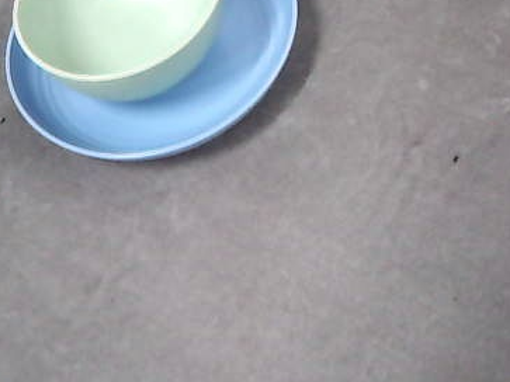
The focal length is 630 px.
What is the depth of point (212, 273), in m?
0.369
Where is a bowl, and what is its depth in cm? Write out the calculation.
Position in the image: (115, 6)
Opposite edges: (13, 11), (217, 11)
Apparent span = 217 - 13 = 204 px
Physical span ~ 13.2 cm
Depth = focal length * physical span / apparent span = 630 * 13.2 / 204 = 40.8 cm
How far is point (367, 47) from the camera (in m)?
0.409
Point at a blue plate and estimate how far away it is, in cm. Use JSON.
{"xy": [172, 122], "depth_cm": 40.9}
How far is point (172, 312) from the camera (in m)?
0.365
